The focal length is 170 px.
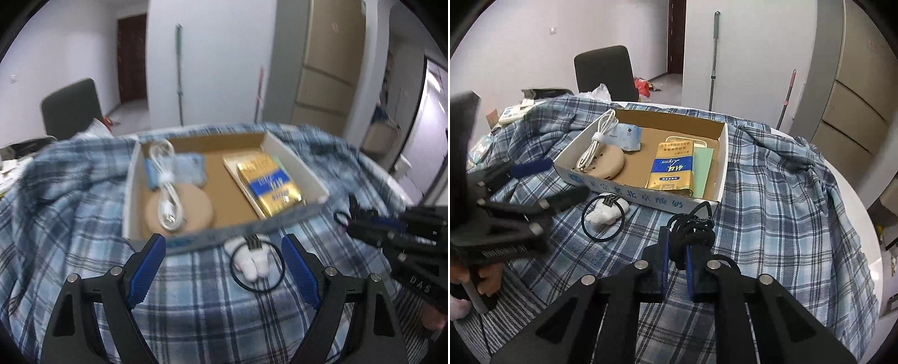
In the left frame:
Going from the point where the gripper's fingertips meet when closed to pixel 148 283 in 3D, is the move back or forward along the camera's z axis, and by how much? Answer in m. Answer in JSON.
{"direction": "back", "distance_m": 0.055}

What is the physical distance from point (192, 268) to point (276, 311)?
94 mm

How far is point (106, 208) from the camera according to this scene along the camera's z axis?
197 millimetres

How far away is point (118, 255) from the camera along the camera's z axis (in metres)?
0.155

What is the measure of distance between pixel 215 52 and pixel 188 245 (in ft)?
4.352

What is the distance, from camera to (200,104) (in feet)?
4.025

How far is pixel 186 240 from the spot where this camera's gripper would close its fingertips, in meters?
0.043

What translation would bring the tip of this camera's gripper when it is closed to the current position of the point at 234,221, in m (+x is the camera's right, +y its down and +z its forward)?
(0.013, 0.005, 0.074)

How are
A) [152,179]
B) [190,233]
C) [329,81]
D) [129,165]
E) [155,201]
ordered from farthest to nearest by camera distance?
[329,81] → [129,165] → [152,179] → [155,201] → [190,233]

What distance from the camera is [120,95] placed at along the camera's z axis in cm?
297.2

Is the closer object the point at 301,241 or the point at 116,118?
the point at 301,241

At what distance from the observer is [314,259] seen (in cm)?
8.0

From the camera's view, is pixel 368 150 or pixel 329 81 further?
pixel 368 150

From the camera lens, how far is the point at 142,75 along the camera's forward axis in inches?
110.32

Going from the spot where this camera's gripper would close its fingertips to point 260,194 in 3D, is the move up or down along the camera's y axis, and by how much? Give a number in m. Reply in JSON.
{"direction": "up", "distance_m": 0.028}

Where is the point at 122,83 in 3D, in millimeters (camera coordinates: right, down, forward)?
(-2262, -2351, 2788)

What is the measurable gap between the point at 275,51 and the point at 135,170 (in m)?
1.357

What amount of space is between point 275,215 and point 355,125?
1.608 m

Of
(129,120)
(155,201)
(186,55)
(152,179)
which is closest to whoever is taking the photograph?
(155,201)

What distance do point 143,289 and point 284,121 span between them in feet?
3.947

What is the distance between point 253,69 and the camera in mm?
1099

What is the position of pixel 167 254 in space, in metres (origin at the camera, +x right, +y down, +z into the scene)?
(-0.061, 0.070, 0.167)

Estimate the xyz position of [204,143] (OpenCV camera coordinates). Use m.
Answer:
(-0.035, -0.080, 0.293)

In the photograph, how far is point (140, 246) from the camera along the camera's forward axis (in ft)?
0.465

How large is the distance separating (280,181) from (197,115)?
124.6cm

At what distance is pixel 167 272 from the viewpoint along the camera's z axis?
15.2 cm

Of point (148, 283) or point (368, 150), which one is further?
point (368, 150)
